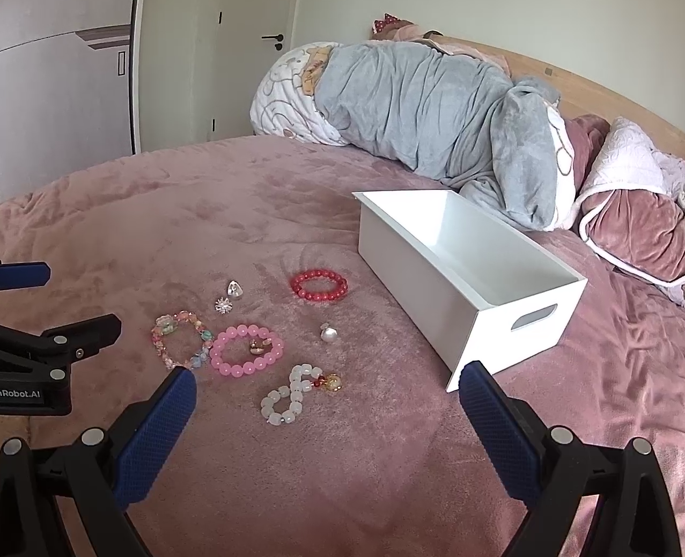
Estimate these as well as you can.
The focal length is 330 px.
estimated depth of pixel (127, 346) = 289 millimeters
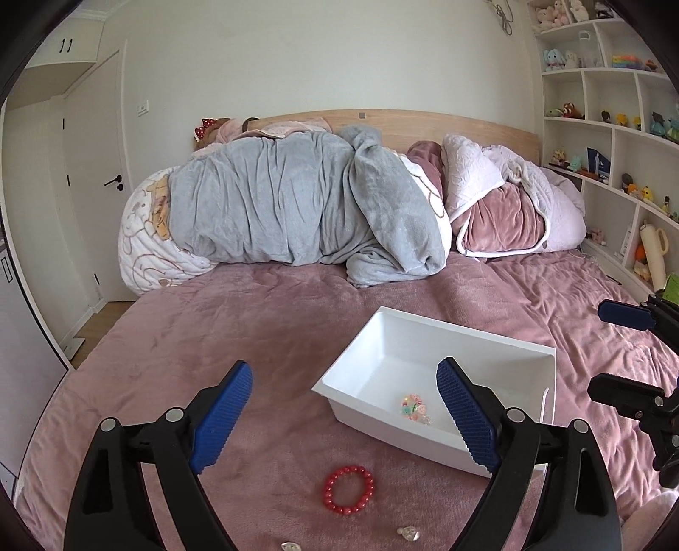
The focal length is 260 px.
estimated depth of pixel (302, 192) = 704 millimeters
